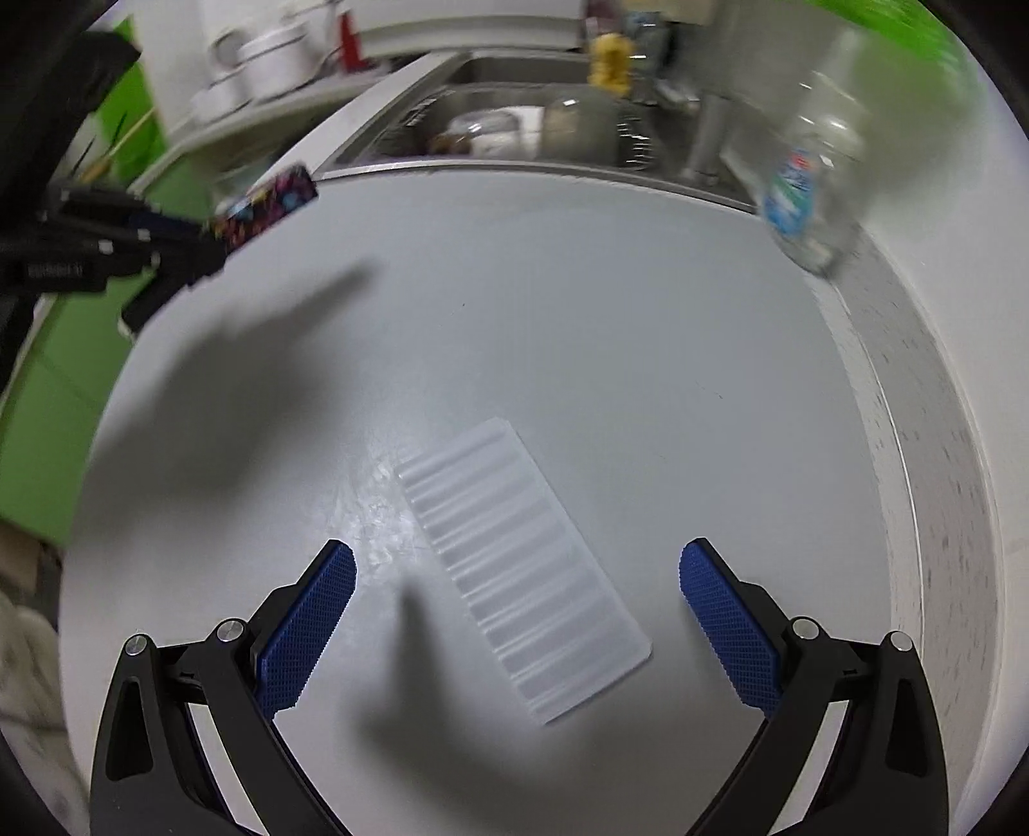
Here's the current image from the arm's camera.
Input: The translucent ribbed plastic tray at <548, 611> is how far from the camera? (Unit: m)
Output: ~0.13 m
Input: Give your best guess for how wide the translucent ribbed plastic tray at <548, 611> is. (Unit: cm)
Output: ~5 cm
